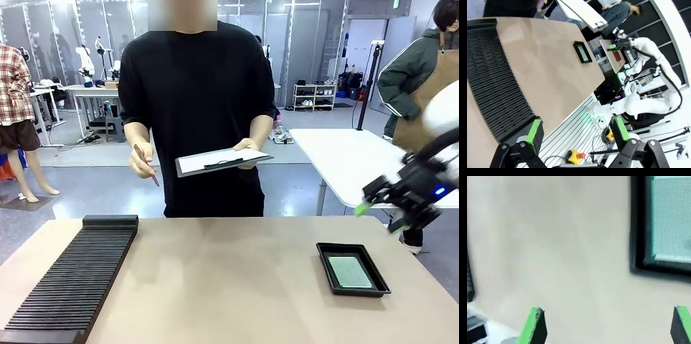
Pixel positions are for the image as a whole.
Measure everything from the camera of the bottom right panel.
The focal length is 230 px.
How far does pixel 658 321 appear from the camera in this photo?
34.3cm

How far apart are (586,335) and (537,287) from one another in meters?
0.15

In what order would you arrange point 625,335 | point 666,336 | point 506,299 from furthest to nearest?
point 506,299, point 625,335, point 666,336

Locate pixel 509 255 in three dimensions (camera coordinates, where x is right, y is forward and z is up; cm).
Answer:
(-17.2, 54.4, 1.0)

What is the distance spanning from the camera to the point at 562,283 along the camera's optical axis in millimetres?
453

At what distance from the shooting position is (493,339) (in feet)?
2.93

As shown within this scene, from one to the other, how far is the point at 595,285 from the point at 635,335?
11.6cm

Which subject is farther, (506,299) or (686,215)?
(506,299)

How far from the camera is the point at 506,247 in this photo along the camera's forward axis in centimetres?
54.6

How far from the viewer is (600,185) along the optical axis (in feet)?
1.15

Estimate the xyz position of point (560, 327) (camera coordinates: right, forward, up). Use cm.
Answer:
(-4.2, 48.9, -15.1)

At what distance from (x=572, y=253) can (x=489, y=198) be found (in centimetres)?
29.7

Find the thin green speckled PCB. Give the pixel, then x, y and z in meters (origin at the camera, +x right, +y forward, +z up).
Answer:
[680,218], at (0.137, 0.281, 0.056)

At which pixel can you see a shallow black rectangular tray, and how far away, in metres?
(637, 212), 0.303 metres

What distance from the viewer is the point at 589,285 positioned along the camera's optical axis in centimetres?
41.2

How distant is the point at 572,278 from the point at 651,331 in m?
0.18

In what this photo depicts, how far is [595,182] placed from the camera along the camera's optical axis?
357 millimetres

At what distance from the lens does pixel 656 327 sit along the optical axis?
13.70 inches

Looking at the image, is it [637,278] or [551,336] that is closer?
[637,278]
